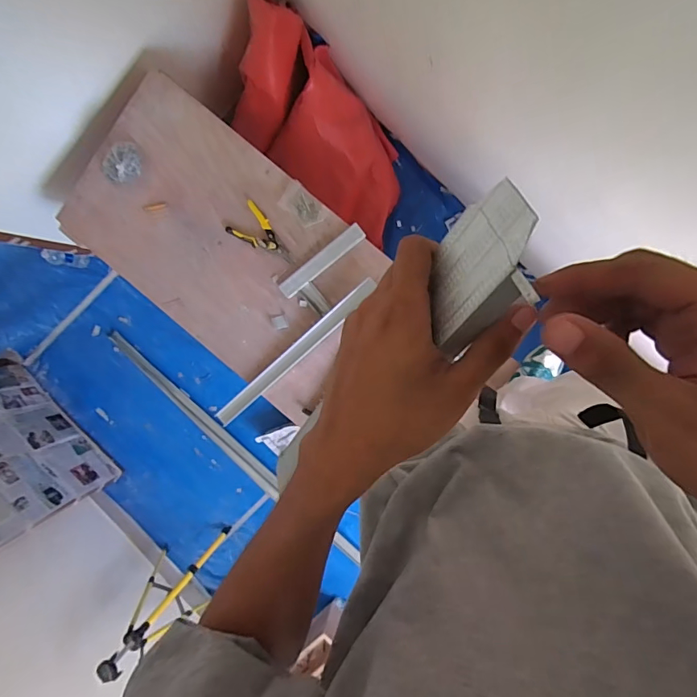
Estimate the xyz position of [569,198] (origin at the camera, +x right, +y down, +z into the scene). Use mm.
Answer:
(529, -360, 1087)

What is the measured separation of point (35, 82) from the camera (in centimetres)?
157.0

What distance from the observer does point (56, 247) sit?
5.934ft

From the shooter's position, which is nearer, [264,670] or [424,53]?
[264,670]

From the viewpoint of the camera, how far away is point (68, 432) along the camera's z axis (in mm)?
2336

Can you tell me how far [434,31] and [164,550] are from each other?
98.49 inches

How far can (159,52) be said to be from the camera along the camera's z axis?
5.323 ft

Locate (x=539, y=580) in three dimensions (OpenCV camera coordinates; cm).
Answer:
(12.8, 15.5, 30.4)

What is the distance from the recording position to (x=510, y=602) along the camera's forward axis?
0.949 feet

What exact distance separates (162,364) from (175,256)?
3.233ft

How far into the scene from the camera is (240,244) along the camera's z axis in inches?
57.26

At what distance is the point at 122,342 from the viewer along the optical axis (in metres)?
2.306

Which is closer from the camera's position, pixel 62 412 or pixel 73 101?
pixel 73 101

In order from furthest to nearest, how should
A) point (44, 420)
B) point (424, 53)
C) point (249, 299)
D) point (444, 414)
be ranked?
1. point (44, 420)
2. point (249, 299)
3. point (424, 53)
4. point (444, 414)

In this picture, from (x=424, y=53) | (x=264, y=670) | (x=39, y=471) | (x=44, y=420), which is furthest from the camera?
(x=44, y=420)

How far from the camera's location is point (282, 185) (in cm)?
141.2

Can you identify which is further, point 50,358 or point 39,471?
point 50,358

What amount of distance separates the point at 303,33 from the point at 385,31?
1.870 feet

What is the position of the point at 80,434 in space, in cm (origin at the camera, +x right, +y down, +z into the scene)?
(-140.0, 44.7, 236.7)

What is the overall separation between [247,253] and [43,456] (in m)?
1.550

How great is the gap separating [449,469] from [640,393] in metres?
0.256

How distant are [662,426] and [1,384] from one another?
2686 millimetres

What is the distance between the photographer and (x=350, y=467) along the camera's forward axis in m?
0.254
